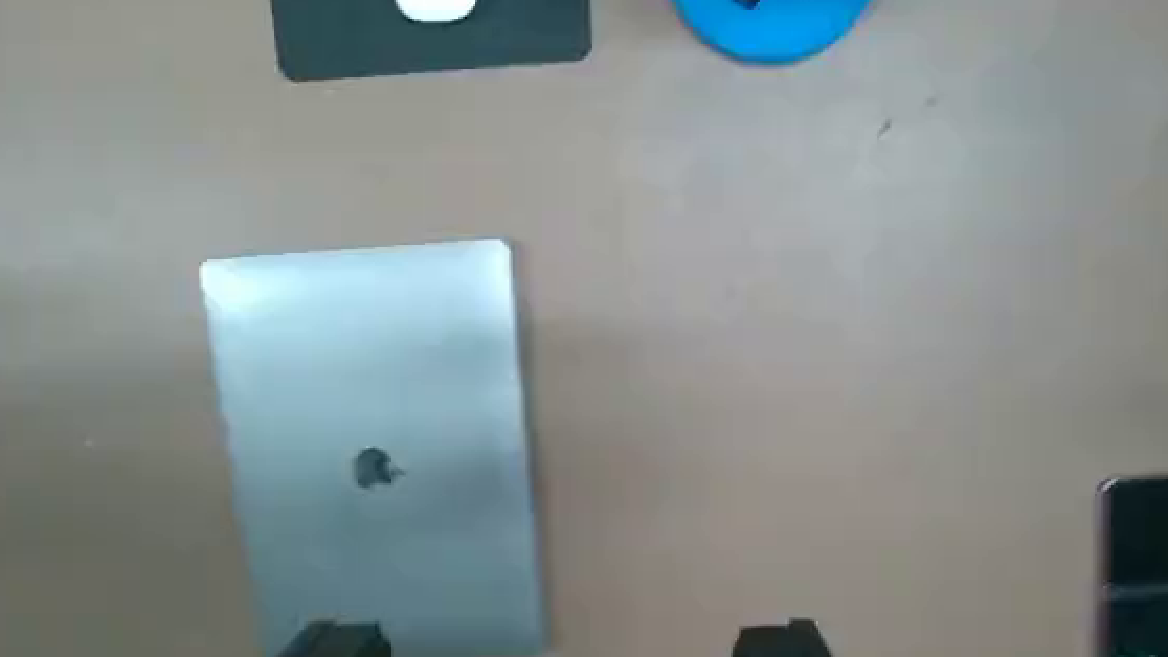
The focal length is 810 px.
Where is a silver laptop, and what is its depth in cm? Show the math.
Pixel: (365, 363)
Opposite edges: (354, 251), (392, 640)
Apparent span = sqrt((392 - 354)**2 + (640 - 251)**2) = 391 px
Actual span ~ 28.4 cm
Distance = focal length * actual span / apparent span = 810 * 28.4 / 391 = 58.8 cm
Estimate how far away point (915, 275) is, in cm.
54.9
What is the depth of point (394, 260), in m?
0.549
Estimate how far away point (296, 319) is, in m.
0.556
